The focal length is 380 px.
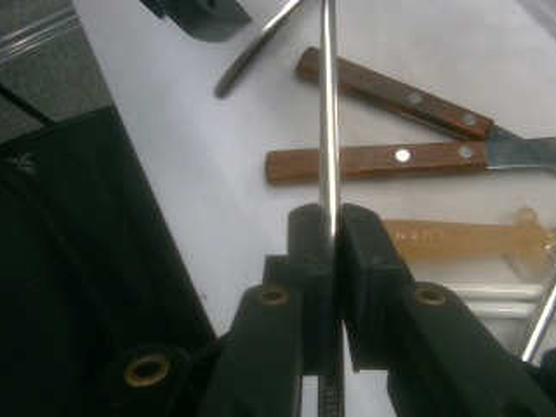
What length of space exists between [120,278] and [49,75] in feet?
3.368

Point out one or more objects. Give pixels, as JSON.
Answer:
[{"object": "metal chopstick", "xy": [329, 122]}]

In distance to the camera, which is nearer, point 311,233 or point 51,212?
point 311,233

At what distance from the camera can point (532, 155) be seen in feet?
0.529

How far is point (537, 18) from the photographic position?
0.641ft

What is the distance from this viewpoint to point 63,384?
0.634 feet

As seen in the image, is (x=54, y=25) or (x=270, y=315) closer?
(x=270, y=315)

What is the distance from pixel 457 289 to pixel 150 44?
0.674ft

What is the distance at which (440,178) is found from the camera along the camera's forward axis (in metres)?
0.171

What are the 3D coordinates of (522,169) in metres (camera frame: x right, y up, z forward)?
(0.113, 0.018, 0.168)

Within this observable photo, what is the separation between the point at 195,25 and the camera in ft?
0.372

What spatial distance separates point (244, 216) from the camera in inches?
6.92

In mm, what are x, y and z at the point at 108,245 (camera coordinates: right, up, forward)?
(-111, -25, 253)

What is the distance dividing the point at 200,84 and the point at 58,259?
0.141m

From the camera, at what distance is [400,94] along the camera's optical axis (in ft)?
0.580

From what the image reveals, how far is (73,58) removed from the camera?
104.2 centimetres

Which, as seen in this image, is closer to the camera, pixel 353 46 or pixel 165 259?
pixel 353 46

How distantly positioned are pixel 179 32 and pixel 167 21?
1.2 cm
